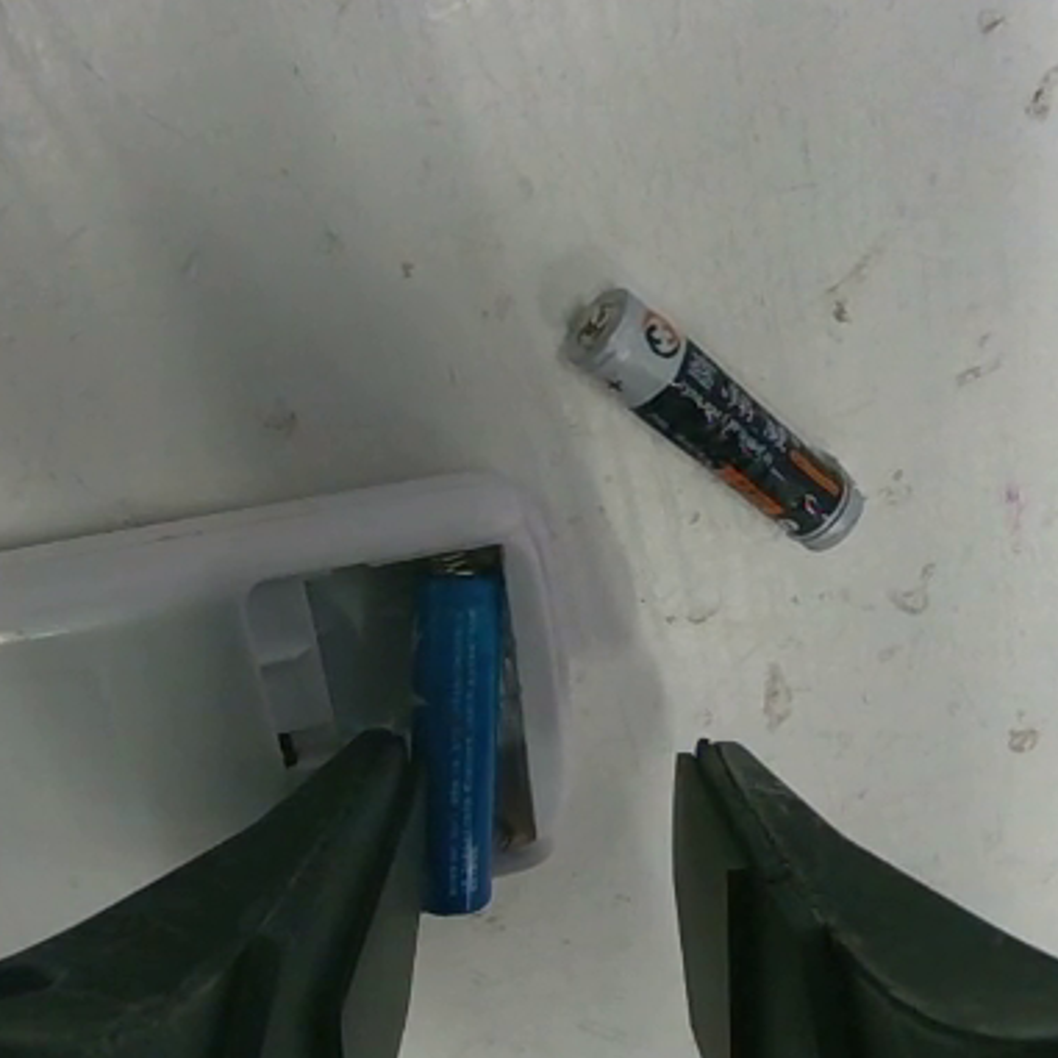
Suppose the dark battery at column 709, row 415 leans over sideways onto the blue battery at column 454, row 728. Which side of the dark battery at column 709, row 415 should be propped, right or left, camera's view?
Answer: left
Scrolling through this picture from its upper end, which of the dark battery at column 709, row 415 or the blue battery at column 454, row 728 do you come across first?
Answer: the dark battery
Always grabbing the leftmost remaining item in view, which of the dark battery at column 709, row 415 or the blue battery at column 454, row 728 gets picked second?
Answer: the dark battery
